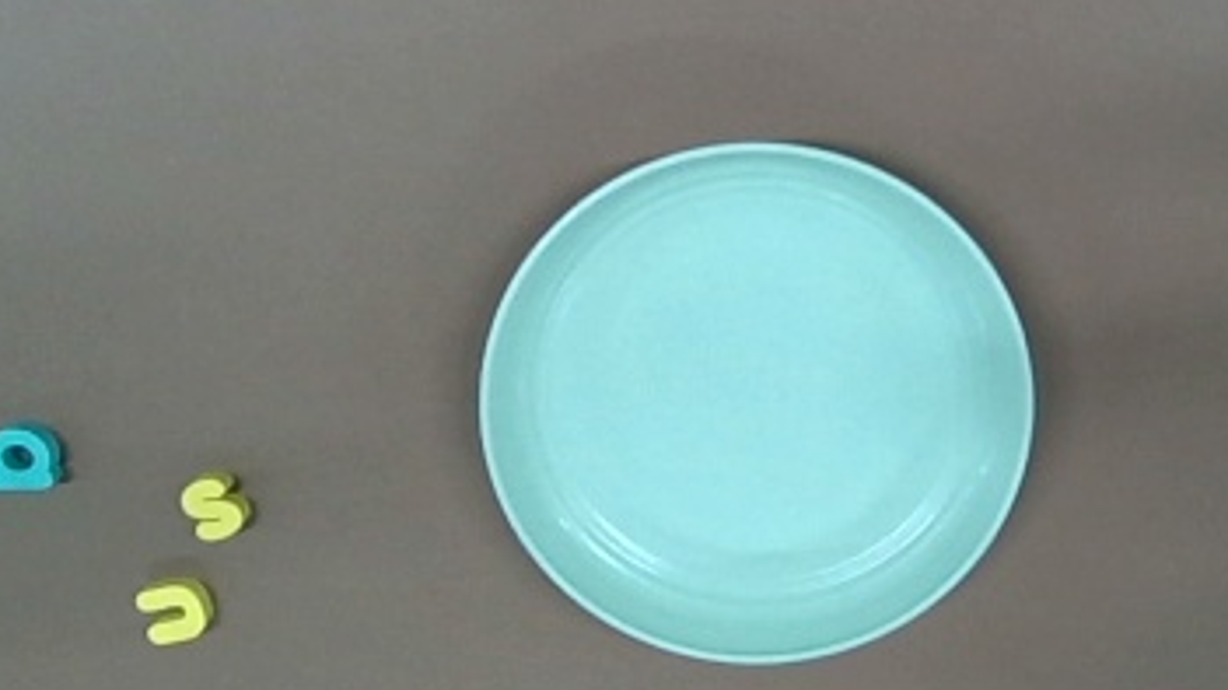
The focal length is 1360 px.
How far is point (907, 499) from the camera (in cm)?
51.5
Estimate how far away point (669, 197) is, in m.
0.478
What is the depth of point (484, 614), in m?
0.532
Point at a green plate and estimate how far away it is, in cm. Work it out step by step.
Position in the image: (760, 408)
Endpoints: (477, 404), (1033, 404)
Apparent span = 1033 - 477 = 556 px
Actual span: about 19.9 cm
Depth = focal length * actual span / apparent span = 1360 * 19.9 / 556 = 48.7 cm
